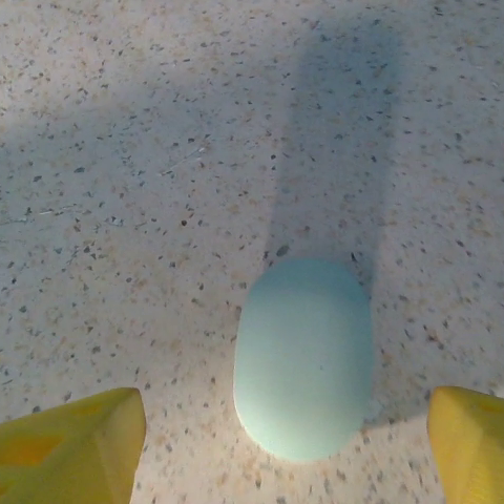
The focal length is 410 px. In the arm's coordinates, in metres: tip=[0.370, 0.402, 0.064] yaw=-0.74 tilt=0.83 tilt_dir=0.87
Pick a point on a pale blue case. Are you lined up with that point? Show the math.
Pale blue case: pixel (302, 357)
Spot straight below the gripper: (289, 409)
Offset right in the image: about 0.004 m
Offset up in the image: about 0.013 m
Image right, in the arm's axes = (cos(yaw), sin(yaw)) = (cos(-0.74), sin(-0.74)) = (0.738, -0.674)
Image up, in the arm's axes = (-sin(yaw), cos(yaw)) = (0.674, 0.738)
Move = offset right * image right + offset up * image up = 0.004 * (0.738, -0.674) + 0.013 * (0.674, 0.738) = (0.012, 0.007) m
Target = tip + move = (0.370, 0.402) + (0.012, 0.007) = (0.382, 0.409) m
Length of the move = sqrt(0.012^2 + 0.007^2) = 0.014 m
Lined up (within 0.02 m)? 0.014 < 0.02, so yes
